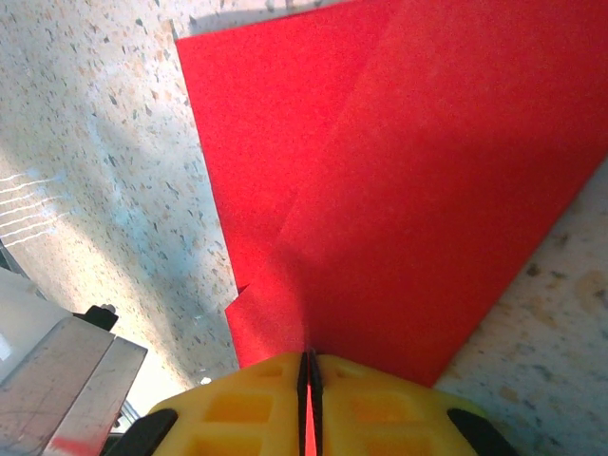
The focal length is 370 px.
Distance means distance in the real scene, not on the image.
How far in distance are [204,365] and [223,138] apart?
106 millimetres

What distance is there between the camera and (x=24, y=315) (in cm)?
9.0

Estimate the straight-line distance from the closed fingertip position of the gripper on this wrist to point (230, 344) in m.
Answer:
0.043

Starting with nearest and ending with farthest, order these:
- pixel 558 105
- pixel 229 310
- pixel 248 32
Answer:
pixel 558 105 → pixel 248 32 → pixel 229 310

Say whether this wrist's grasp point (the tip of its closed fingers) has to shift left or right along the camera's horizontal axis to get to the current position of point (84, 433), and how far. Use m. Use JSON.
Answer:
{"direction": "left", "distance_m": 0.045}

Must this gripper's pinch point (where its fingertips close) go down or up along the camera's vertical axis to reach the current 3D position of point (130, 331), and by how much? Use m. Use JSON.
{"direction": "down", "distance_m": 0.024}

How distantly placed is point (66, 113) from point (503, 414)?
0.170 meters

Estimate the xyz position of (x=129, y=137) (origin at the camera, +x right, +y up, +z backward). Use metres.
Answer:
(-0.055, 0.029, -0.115)

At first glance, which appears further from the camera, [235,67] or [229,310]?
[229,310]

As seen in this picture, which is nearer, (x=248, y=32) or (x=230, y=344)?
(x=248, y=32)

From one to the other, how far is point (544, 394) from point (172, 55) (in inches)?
3.78

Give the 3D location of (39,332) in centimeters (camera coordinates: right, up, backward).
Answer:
(-6.3, -2.4, -8.7)

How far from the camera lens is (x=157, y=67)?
0.089m

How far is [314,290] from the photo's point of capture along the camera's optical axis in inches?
3.11

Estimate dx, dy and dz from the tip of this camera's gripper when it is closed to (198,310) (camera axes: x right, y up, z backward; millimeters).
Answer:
(-40, 7, -40)

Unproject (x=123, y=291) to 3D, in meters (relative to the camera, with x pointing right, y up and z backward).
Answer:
(-0.094, -0.031, -0.193)

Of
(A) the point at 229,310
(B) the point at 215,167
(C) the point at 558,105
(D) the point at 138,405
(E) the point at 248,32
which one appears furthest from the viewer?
(D) the point at 138,405

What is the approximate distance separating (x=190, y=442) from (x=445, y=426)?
39 mm

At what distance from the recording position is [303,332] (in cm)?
8.7

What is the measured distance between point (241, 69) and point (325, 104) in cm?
2.0

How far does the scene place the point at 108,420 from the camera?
7.7 centimetres

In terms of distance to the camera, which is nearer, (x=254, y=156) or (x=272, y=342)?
(x=254, y=156)

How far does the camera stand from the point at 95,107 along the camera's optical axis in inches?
4.89

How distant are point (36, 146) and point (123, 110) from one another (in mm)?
124

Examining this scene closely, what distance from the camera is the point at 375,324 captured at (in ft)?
0.233

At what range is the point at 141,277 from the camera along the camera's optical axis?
0.163 meters

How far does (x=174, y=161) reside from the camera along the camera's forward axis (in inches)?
4.02
